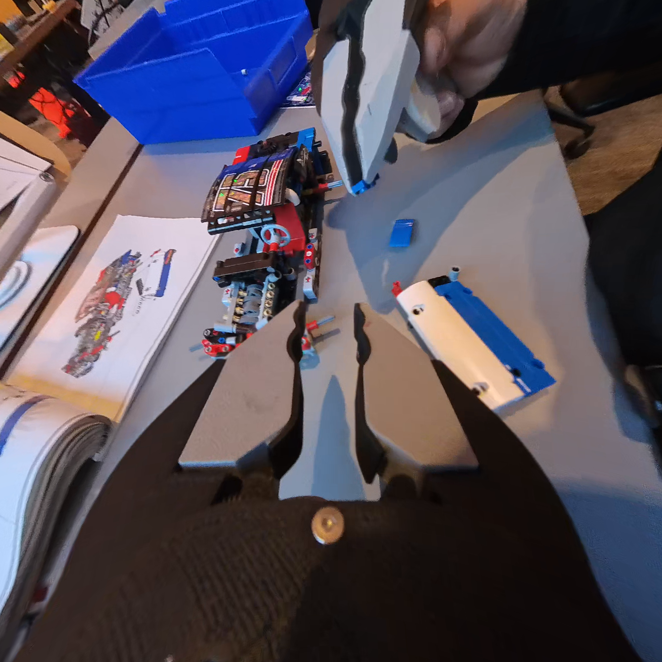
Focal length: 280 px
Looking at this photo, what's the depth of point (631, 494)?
approximately 0.139 metres
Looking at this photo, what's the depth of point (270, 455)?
approximately 0.068 metres
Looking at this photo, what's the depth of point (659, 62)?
approximately 0.261 metres
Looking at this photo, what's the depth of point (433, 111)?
approximately 0.168 metres
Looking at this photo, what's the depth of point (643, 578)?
approximately 0.126 metres
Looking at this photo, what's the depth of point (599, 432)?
approximately 0.152 metres
